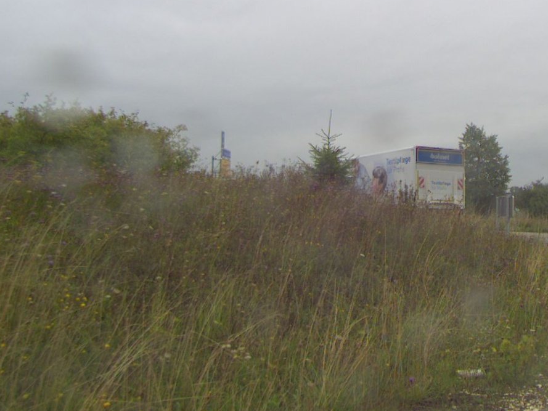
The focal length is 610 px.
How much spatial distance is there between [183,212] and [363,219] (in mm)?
2640

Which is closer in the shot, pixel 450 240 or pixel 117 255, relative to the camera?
pixel 117 255

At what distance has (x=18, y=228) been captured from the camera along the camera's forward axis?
6498 millimetres

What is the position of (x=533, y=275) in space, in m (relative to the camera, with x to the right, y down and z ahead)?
(3.57, 0.94, 7.99)

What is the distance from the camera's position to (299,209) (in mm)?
8686

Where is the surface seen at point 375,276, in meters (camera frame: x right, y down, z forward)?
(1.18, 0.80, 7.03)

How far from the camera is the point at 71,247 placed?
608 cm

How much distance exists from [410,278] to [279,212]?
2199 mm

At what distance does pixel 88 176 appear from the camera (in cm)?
773

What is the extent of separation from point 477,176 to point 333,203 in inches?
1144

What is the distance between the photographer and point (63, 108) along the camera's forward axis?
38.2 ft

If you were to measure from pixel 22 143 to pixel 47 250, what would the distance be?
5635mm

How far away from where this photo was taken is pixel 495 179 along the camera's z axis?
38417 millimetres

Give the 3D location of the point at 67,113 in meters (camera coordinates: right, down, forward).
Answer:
(-3.65, -1.61, 11.54)

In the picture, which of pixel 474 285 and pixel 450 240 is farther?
pixel 450 240

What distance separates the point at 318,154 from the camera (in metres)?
12.2

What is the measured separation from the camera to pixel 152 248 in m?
6.23

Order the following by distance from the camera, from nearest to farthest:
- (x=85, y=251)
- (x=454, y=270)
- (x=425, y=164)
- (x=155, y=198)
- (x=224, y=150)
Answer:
(x=85, y=251) → (x=155, y=198) → (x=454, y=270) → (x=425, y=164) → (x=224, y=150)

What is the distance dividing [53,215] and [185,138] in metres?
7.17

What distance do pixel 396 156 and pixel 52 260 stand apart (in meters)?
21.3

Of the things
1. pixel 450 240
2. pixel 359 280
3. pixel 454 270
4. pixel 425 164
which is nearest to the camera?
pixel 359 280

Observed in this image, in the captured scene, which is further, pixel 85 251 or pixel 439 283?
pixel 439 283

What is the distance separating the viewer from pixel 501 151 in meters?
36.3
